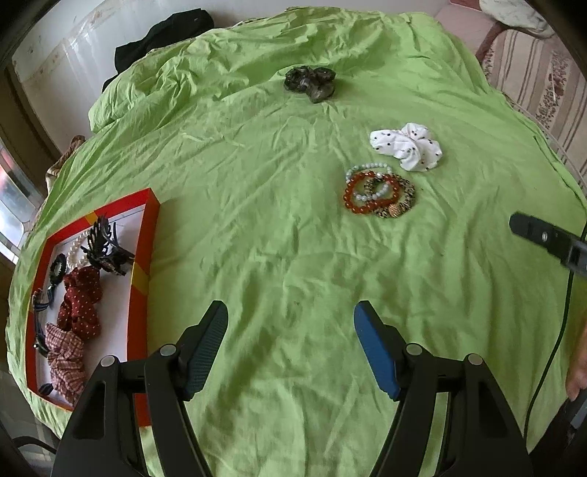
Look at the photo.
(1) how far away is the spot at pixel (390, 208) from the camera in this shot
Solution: About 20.9 cm
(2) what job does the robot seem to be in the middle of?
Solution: it looks like it's tidying up hair ties and bracelets.
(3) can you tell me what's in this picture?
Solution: black grippers reach over a wrinkled green sheet with scrunchies and beaded bracelets on it, next to a red-rimmed tray holding more hair accessories.
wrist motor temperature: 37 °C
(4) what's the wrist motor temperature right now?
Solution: 37 °c
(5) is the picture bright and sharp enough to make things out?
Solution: yes, well lit and mostly clear
